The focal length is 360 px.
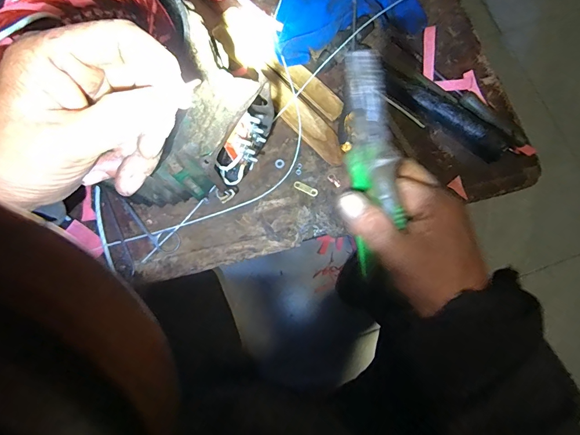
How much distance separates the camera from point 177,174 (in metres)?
0.359

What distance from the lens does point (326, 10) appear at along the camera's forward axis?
49.8 cm

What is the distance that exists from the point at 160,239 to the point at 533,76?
1461mm

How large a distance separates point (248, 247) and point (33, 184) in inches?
11.94

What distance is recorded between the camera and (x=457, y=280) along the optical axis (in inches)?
9.38

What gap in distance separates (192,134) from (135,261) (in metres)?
0.234

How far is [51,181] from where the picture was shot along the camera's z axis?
0.194 m

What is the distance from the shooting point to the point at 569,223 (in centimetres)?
113.9

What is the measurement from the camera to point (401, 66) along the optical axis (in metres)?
0.530

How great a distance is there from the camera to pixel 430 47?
0.512m

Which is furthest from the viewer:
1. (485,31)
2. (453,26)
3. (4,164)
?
(485,31)

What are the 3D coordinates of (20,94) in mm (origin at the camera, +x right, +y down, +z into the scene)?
(-134, -61, 180)

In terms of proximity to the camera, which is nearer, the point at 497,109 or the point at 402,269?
the point at 402,269

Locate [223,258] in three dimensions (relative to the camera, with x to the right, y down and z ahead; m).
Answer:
(-0.087, 0.052, 0.480)

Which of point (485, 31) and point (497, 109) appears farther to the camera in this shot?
point (485, 31)

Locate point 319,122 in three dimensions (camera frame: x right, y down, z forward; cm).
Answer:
(4.3, -13.6, 50.0)

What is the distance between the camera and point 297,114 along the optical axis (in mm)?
496

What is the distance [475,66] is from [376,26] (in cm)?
16.4

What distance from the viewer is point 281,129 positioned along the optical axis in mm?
510

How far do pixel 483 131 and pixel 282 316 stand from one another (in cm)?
70.7

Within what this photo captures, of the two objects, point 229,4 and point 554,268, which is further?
point 554,268

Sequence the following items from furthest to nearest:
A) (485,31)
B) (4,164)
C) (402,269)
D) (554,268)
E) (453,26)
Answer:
1. (485,31)
2. (554,268)
3. (453,26)
4. (402,269)
5. (4,164)

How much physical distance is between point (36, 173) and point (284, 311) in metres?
0.861
